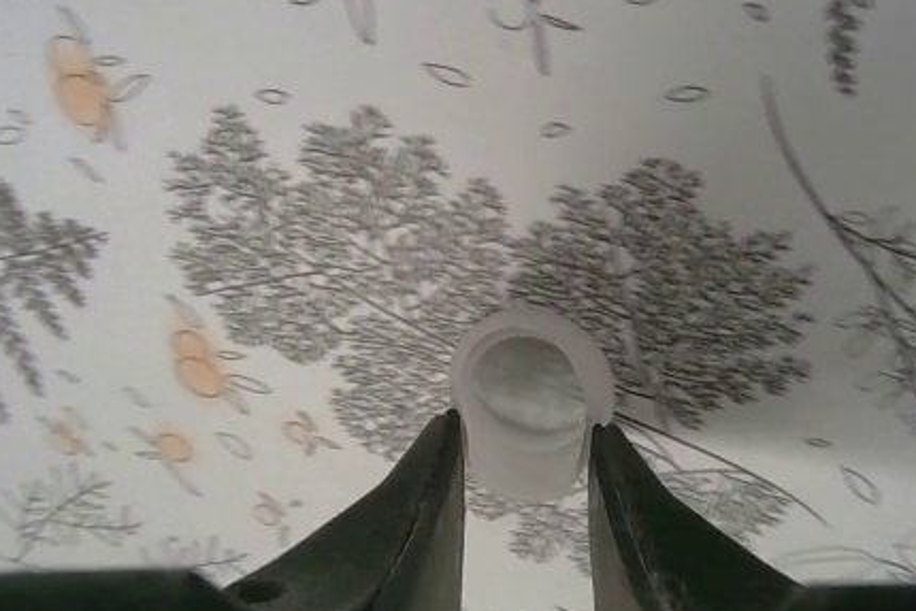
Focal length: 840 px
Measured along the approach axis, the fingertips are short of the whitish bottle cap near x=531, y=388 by 1 cm.
